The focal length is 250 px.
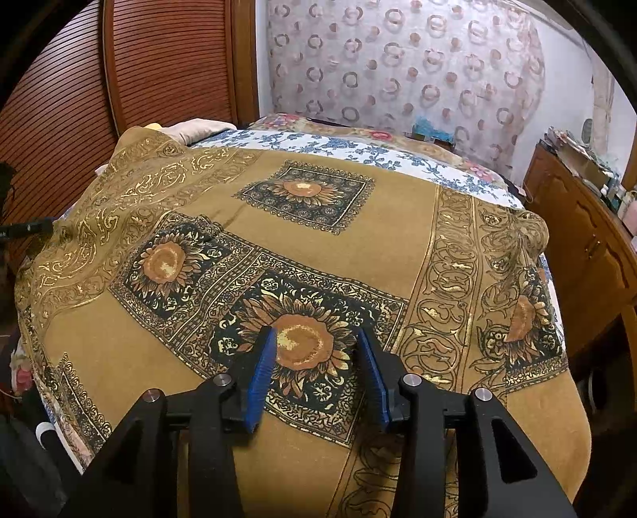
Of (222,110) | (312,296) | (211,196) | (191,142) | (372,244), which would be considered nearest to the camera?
(312,296)

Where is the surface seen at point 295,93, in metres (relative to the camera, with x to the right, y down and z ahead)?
(-0.214, -1.559, 1.798)

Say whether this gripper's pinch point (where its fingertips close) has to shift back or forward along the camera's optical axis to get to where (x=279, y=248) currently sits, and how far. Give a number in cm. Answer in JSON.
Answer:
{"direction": "forward", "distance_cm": 4.4}

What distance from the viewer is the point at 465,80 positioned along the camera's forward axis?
46.43 inches

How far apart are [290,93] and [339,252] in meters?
2.282

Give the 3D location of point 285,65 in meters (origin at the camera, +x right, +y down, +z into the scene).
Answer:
(-0.298, -1.784, 1.620)

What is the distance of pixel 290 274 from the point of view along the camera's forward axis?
0.515ft

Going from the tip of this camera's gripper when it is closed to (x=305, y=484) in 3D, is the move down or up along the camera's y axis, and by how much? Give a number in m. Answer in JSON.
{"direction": "down", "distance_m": 0.054}

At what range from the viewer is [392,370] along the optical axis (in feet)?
0.288

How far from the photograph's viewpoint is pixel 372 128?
70.43 inches

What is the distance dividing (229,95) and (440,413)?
1535 millimetres

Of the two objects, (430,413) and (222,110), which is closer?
(430,413)

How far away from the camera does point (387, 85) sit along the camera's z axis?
1.479m

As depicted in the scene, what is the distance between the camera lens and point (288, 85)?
5.766ft

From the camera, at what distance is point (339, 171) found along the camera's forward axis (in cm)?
25.1

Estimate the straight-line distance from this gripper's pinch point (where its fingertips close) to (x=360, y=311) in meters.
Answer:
0.028

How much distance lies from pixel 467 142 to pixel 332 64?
122.4cm

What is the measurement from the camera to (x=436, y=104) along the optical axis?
1.427 meters

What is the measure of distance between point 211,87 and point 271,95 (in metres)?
1.183

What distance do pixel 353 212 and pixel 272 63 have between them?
7.675 ft

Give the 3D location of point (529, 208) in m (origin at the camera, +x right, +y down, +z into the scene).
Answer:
(1.603, -0.475, 1.359)

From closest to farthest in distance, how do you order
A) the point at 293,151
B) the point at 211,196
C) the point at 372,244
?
the point at 372,244 → the point at 211,196 → the point at 293,151

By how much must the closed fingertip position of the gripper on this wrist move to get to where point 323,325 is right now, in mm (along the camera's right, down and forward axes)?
(1, -7, 5)

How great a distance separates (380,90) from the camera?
5.032 ft

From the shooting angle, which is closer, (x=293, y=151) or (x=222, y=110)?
(x=293, y=151)

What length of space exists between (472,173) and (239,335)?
50.58 inches

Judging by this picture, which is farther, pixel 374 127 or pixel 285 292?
pixel 374 127
